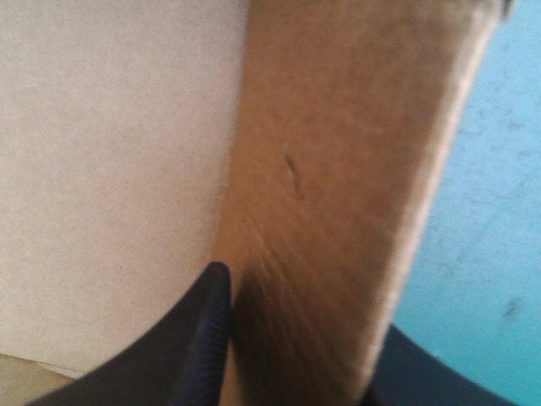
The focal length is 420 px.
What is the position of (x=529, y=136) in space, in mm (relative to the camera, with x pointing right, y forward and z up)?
(98, 159, 18)

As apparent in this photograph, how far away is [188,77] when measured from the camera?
15.8 centimetres

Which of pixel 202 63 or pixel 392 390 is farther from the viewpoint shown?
pixel 202 63

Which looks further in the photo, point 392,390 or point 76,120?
point 76,120

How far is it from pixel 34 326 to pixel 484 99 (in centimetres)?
20.5

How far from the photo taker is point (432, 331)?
0.582 ft

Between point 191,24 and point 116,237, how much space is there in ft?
0.292

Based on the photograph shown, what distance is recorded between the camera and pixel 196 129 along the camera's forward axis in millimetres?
162

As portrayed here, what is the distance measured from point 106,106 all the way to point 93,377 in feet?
0.386

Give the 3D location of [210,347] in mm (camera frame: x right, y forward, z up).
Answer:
(-12, 89, -35)

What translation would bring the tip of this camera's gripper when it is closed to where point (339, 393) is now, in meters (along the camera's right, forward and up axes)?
(0.011, -0.047, -0.006)

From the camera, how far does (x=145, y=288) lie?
0.177m

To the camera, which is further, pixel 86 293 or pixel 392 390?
pixel 86 293

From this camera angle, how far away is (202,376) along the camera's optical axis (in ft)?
0.259

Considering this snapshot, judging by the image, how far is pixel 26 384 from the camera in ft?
0.614

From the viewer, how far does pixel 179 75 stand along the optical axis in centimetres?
15.8

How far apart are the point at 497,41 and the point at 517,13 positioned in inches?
0.45

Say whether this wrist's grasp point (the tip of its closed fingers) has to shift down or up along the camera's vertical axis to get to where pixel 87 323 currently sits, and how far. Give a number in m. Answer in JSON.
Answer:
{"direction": "down", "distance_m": 0.028}

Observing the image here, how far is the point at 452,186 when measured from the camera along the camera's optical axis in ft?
0.537

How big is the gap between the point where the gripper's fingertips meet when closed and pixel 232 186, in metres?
0.050

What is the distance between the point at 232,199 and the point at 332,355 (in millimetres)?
85

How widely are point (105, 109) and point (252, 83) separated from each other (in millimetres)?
59

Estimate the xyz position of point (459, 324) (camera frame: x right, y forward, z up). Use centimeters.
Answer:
(7.9, 17.6, -5.9)

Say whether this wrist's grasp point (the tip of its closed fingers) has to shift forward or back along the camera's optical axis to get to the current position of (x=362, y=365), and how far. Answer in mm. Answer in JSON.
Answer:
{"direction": "back", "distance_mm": 51}

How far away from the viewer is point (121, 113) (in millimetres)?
161
